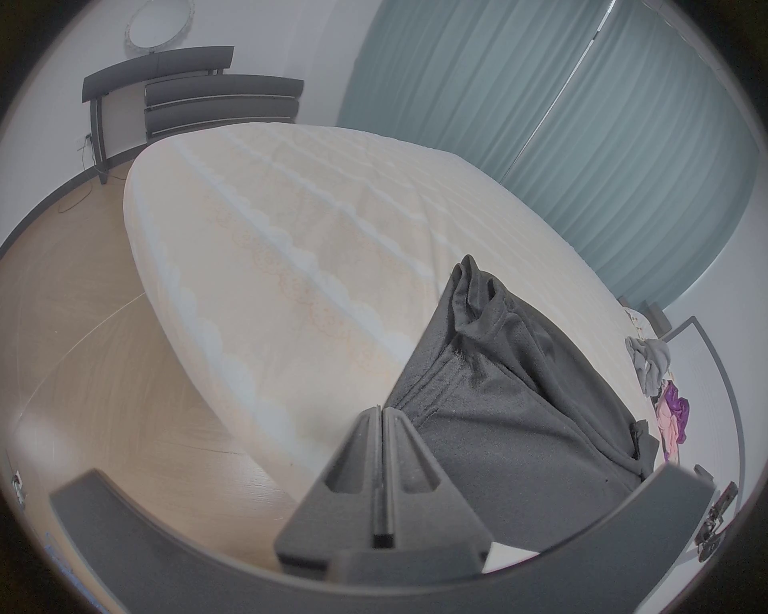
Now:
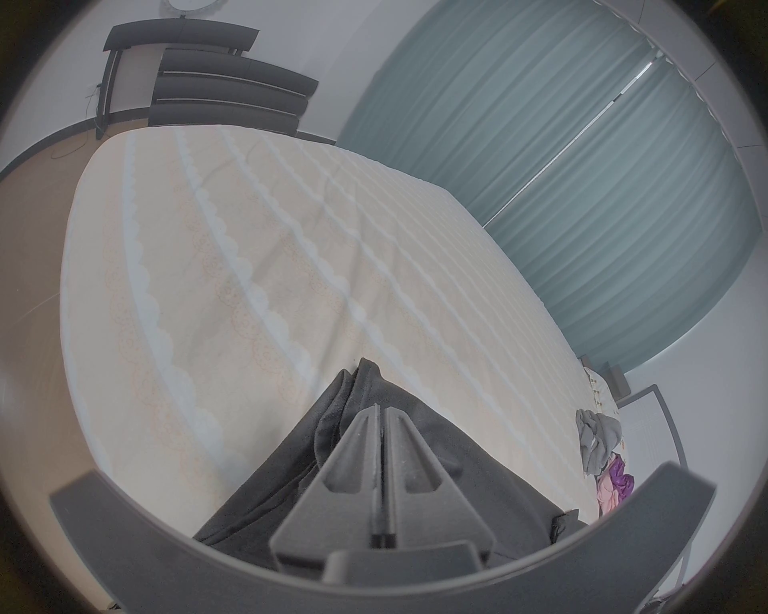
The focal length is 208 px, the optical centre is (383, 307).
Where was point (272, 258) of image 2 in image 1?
[361, 202]
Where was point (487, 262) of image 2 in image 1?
[513, 210]
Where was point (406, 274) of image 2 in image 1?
[458, 214]
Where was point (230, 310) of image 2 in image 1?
[349, 234]
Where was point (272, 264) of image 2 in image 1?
[364, 206]
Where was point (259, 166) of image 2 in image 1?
[308, 147]
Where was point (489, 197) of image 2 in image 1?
[497, 154]
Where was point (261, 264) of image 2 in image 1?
[356, 206]
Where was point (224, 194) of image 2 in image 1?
[295, 165]
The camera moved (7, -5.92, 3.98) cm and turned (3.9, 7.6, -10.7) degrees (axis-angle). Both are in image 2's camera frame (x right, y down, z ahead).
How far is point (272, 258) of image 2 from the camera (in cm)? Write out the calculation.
Match in image 1: (361, 202)
Lens distortion: too large to triangulate
Depth by eye ≈ 17.4 cm
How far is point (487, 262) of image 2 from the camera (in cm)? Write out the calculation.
Match in image 1: (513, 210)
Lens distortion: too large to triangulate
Depth by eye ≈ 64.2 cm
